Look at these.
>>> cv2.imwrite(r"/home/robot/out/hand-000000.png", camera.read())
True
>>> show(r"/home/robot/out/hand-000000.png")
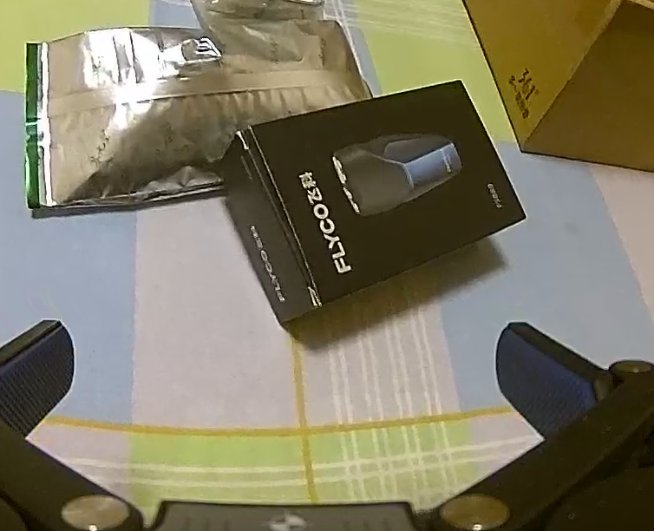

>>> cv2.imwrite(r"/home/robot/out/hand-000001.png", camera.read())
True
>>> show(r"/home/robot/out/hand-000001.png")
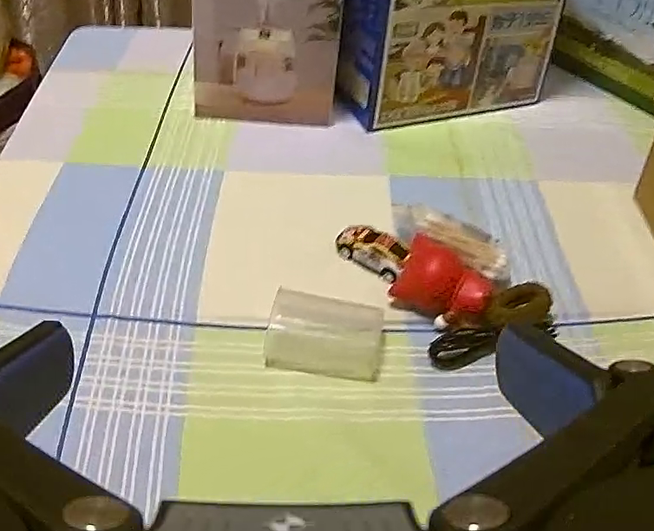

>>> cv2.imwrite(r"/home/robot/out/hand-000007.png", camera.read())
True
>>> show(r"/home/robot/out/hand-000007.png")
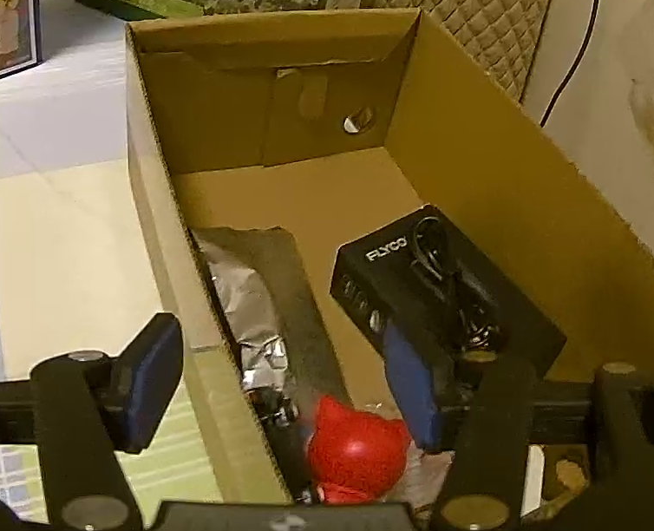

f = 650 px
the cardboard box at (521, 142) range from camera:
372 mm
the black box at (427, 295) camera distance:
369 mm
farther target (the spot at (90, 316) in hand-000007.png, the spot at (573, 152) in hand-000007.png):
the spot at (573, 152) in hand-000007.png
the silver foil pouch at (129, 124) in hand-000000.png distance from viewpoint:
279 mm
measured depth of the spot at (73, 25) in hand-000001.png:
1546 mm
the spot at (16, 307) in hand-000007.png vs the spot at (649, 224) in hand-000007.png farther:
the spot at (649, 224) in hand-000007.png
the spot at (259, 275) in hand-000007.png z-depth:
350 mm
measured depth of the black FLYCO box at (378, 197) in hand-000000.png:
275 mm
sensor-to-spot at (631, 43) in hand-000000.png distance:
328 mm
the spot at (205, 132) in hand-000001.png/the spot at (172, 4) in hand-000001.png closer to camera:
the spot at (205, 132) in hand-000001.png
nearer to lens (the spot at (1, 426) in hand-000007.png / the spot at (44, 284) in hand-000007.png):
the spot at (1, 426) in hand-000007.png
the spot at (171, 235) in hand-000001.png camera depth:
498 mm
